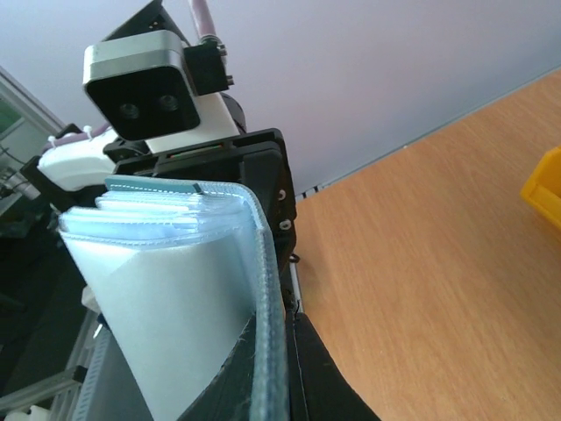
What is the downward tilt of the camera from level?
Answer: 37 degrees.
